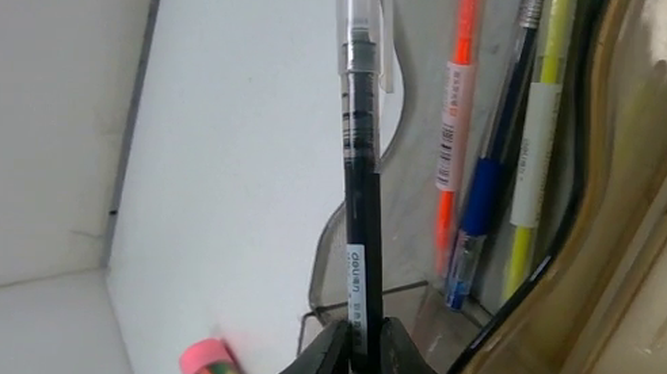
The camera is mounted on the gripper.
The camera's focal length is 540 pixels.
(1) fingertips short of the yellow highlighter near (559, 15) after moving the gripper 6 cm forward? Answer yes or no.
Solution: yes
(2) Which way — left or right — should the gripper slide to avoid the yellow highlighter near (559, 15)?
Solution: left
(3) How must the yellow highlighter near (559, 15) translate in the camera frame (left/right, up/down, forward/back) to arrive where the blue pen near (477, 216) is? Report lengths in cm. Positive means right and down and forward.
Solution: [-1.8, +5.9, +4.1]
